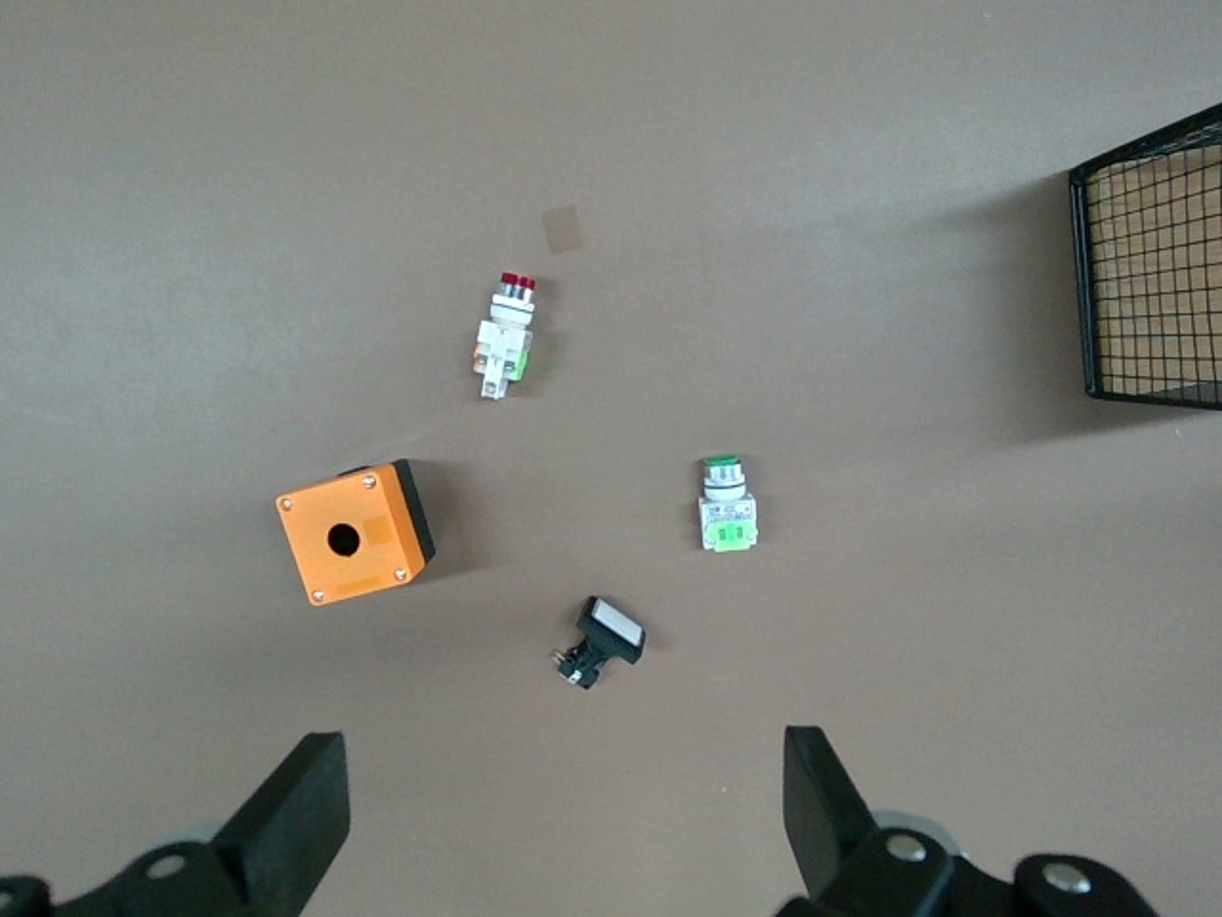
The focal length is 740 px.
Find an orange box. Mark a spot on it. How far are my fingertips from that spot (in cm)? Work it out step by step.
Where the fingertips would meet: pixel (570, 746), depth ≈ 16.4 cm
Orange box: pixel (354, 526), depth ≈ 46.9 cm
Ahead = object depth − fingertip depth = 46.9 − 16.4 = 30.5 cm
Right of the fingertips ≈ -15.7 cm
Down from the fingertips ≈ -2.4 cm
Straight-line distance = √(ahead² + right² + down²) = √(30.5² + (-15.7)² + (-2.4)²) = 34.4 cm
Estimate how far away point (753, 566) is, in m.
0.539
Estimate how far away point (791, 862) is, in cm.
57.7
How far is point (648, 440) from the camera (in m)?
0.526
